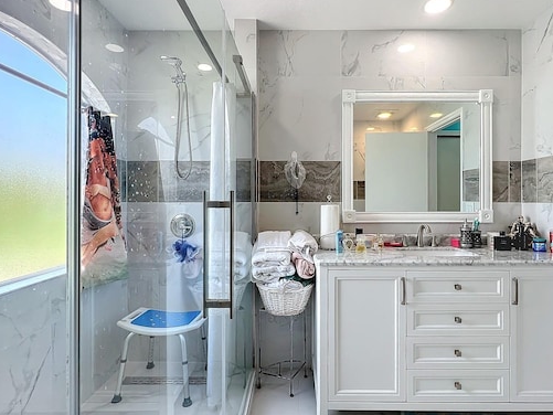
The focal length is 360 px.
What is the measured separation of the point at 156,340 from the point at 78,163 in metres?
0.73

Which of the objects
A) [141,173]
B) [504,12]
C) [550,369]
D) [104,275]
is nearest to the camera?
[104,275]

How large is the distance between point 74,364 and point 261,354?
186cm

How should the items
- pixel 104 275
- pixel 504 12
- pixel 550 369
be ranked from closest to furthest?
pixel 104 275 → pixel 550 369 → pixel 504 12

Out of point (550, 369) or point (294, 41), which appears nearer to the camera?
point (550, 369)

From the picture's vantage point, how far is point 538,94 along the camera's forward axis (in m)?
2.25

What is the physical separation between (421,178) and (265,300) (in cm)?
136

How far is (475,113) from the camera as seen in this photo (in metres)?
2.41

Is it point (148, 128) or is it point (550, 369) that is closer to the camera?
point (148, 128)

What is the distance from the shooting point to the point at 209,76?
1.50 metres

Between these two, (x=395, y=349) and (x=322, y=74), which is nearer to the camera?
(x=395, y=349)

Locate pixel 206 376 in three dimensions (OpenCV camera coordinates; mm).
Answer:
(-275, 678, 1458)

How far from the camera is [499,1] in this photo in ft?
6.78

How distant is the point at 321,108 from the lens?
2.46 metres

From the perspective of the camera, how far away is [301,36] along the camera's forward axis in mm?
2458

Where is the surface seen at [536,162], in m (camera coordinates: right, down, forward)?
(1.71, -0.29, 2.27)

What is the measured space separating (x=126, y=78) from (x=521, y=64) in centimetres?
255

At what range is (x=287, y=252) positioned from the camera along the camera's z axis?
2015mm

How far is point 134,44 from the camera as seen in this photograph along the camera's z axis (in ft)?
4.15

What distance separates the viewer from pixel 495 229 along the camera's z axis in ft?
7.95

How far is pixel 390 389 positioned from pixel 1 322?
1710 mm

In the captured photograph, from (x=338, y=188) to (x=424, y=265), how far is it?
83 cm

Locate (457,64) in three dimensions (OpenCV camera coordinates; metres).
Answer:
(1.26, -0.99, 2.41)
